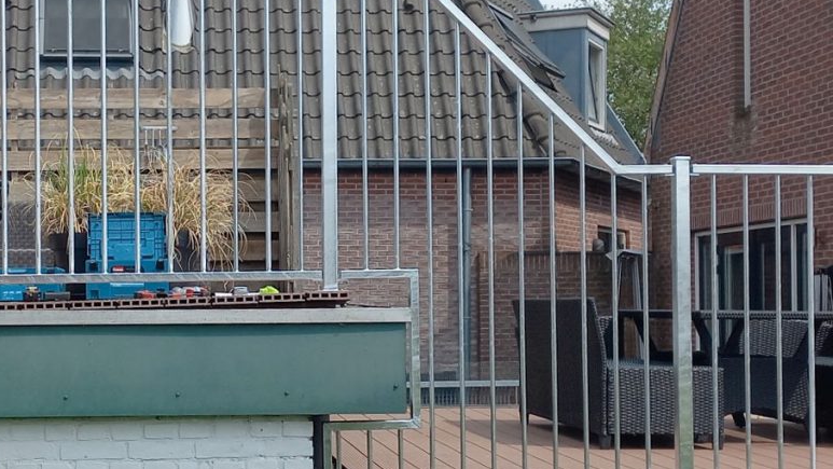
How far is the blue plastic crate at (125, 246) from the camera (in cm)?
480.9
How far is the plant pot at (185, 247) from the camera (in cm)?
547.7
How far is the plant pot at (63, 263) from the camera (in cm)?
540.6
